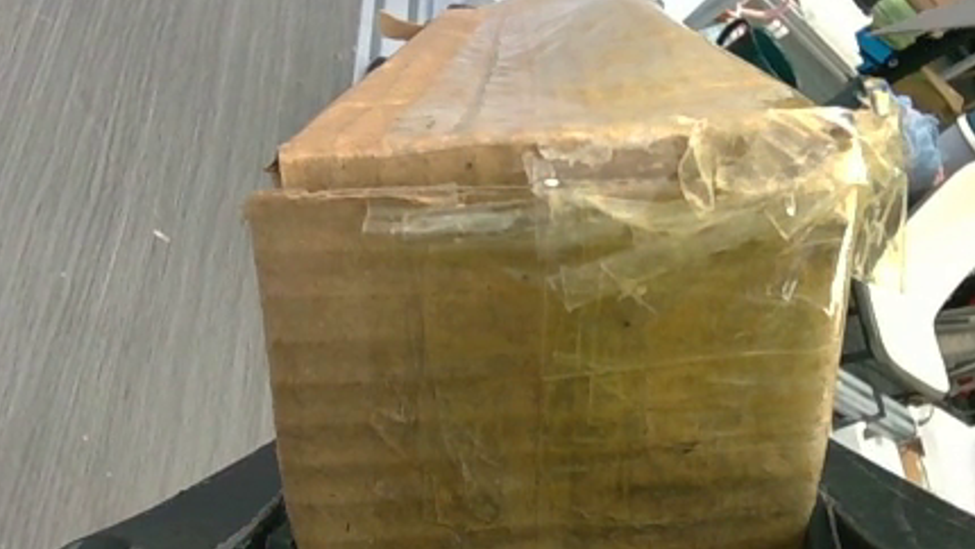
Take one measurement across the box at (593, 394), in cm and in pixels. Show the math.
Physical span ~ 5.1 cm
Edges: (273, 394), (831, 394)
Span in the image = 831 - 273 = 558 px
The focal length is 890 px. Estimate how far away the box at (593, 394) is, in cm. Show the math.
Depth = focal length * physical span / span in the image = 890 * 5.1 / 558 = 8.1 cm
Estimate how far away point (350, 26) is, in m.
0.621
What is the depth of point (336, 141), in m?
0.078
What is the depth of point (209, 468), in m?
0.411
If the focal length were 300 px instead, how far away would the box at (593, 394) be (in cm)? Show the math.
Depth = focal length * physical span / span in the image = 300 * 5.1 / 558 = 2.7 cm
